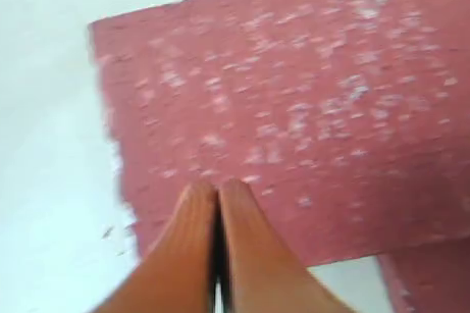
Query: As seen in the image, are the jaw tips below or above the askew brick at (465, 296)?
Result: In the image, the jaw tips are above the askew brick at (465, 296).
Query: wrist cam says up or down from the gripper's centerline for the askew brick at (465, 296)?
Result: Shift down.
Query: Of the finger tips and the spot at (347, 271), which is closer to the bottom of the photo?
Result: The spot at (347, 271) is closer to the bottom edge than the finger tips.
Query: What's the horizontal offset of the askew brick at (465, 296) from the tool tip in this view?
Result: About 10.5cm right.
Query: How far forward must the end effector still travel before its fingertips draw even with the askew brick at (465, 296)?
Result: 6.8cm or so.
